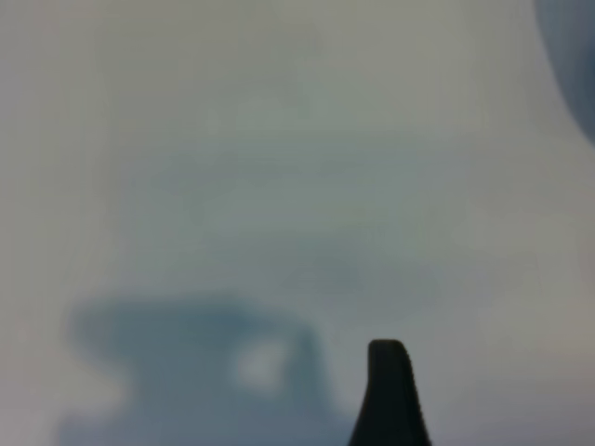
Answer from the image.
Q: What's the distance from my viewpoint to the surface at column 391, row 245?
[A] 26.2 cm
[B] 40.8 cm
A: A
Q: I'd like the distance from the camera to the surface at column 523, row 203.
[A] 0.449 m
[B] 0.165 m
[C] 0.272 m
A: C
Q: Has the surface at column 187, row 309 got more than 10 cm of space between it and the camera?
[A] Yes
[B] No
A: A
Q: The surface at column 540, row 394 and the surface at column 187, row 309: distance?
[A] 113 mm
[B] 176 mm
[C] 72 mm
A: B
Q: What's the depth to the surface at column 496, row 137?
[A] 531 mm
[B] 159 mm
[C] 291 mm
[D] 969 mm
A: C
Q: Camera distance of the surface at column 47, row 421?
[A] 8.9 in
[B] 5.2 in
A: A
